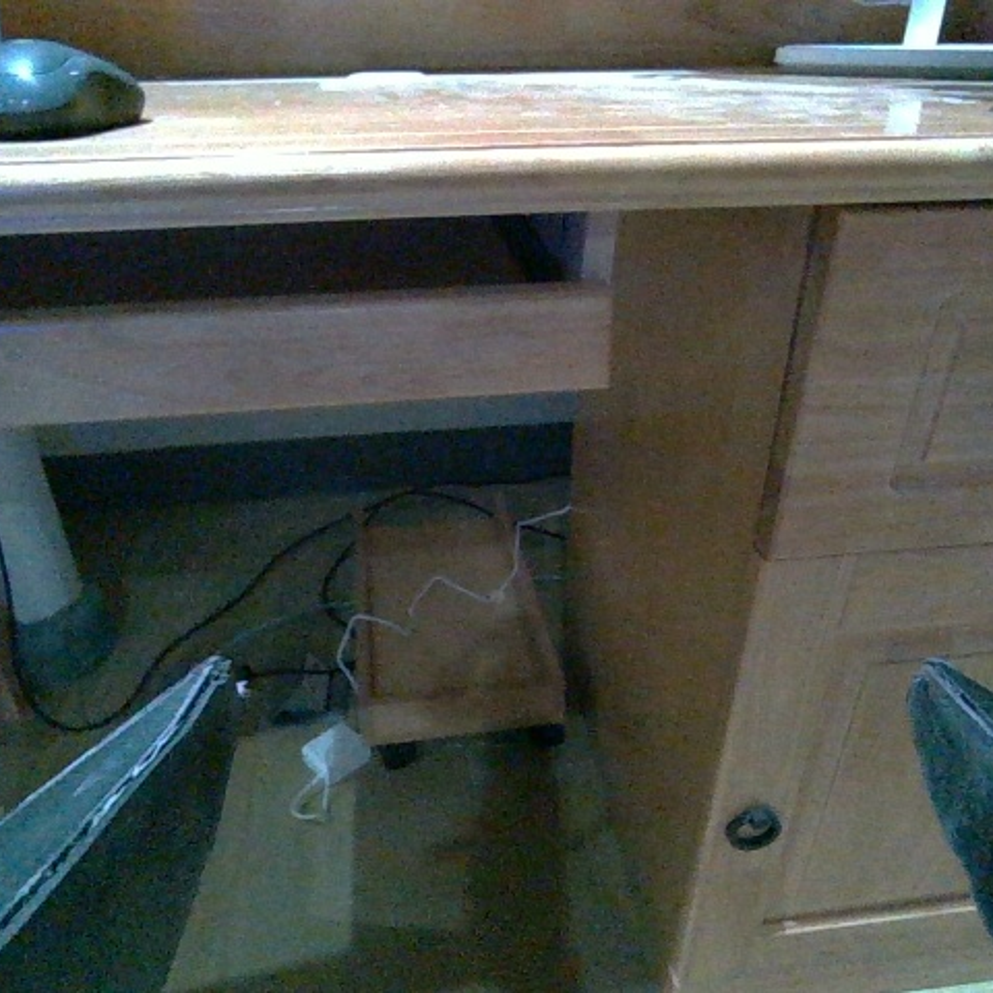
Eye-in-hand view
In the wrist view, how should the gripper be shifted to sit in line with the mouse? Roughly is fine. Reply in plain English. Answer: Go 22 centimetres left and 5 centimetres up.
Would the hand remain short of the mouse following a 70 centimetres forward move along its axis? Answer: No.
